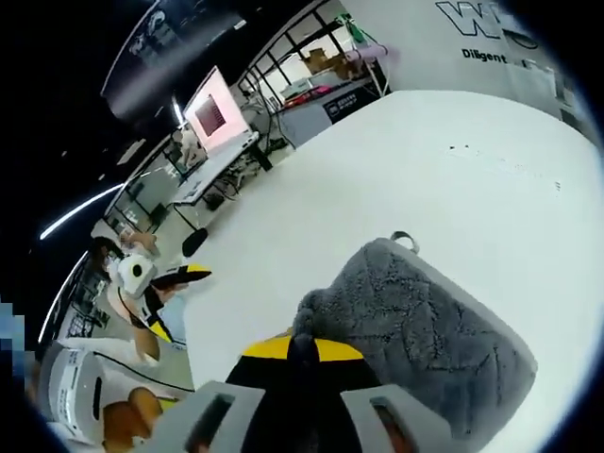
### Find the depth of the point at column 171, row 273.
Maybe 32 centimeters.

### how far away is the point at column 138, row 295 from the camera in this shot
I'd estimate 27 centimeters.

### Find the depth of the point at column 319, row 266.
It's roughly 26 centimeters from the lens.

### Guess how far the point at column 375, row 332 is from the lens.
Its depth is about 10 centimeters.

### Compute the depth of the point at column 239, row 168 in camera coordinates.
Depth: 350 centimeters.

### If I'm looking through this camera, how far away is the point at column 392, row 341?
I'd say 10 centimeters.

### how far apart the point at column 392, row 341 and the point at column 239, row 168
About 392 centimeters, straight-line.

